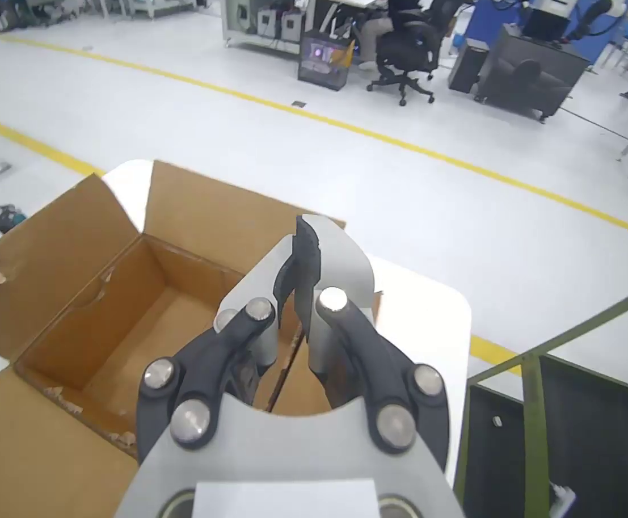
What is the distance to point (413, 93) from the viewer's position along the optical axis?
270.7 centimetres

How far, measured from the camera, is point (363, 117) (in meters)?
2.29

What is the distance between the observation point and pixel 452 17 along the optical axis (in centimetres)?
206.1

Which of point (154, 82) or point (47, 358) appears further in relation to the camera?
point (154, 82)

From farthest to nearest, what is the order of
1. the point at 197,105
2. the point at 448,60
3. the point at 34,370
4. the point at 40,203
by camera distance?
the point at 448,60 > the point at 197,105 > the point at 40,203 > the point at 34,370

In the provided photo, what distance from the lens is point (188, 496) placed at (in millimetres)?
53

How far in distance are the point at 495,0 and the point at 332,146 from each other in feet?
8.82

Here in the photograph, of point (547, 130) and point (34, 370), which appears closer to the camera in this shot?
point (34, 370)

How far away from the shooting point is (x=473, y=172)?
1987 millimetres

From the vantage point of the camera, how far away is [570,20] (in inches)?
85.92

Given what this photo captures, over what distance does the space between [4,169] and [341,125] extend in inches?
91.42

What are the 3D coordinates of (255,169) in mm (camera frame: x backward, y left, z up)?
(-1726, 393, 577)

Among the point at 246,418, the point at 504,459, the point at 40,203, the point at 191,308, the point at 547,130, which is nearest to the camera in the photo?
the point at 246,418

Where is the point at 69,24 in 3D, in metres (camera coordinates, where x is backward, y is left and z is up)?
(-3.177, 3.492, 3.338)

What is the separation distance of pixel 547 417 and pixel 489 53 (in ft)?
11.44

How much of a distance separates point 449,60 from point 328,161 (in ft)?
10.19

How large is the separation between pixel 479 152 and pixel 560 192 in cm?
65.3

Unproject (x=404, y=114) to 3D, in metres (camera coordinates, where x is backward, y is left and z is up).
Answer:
(-2.408, -0.820, 1.307)

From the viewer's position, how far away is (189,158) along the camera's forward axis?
1.73 m

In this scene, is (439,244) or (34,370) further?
(439,244)

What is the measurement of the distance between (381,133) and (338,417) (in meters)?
2.40

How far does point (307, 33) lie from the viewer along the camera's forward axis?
2341mm

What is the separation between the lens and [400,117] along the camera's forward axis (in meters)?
2.37
